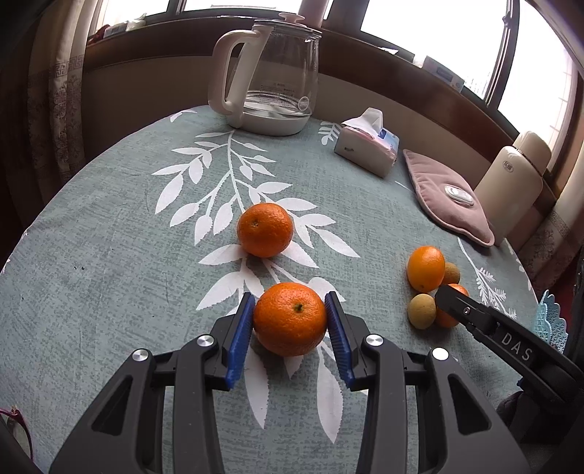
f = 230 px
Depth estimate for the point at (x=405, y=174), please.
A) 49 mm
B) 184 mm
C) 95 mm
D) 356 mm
D
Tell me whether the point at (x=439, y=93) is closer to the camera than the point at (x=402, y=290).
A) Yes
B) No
B
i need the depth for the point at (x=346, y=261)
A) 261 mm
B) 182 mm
B
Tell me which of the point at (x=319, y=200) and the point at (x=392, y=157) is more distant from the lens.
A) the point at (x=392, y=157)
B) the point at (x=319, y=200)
A
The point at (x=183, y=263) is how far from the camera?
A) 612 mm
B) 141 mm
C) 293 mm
B
